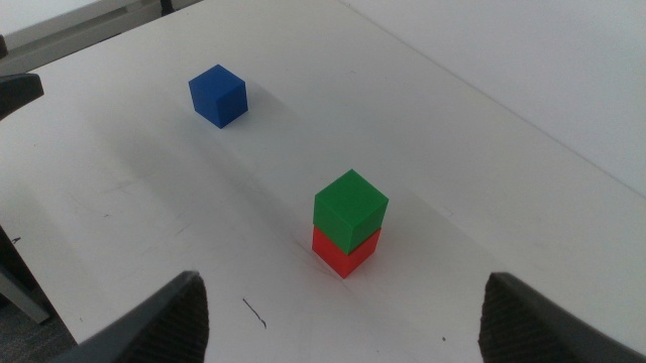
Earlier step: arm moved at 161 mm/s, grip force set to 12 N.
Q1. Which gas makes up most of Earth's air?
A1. Nitrogen makes up most of Earth's air.

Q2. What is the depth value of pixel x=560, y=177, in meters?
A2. 0.587 metres

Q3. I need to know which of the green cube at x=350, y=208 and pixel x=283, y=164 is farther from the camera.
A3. pixel x=283, y=164

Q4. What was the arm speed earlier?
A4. The arm moved at 161 mm/s.

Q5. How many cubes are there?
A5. There are three cubes.

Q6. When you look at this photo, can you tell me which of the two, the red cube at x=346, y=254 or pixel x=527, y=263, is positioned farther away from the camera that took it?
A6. pixel x=527, y=263

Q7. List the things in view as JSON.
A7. ["green cube", "red cube", "blue cube", "white table", "black gripper fingers"]

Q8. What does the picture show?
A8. A gripper's view of a white table with a green cube stacked on a red cube and a blue cube set apart from them.

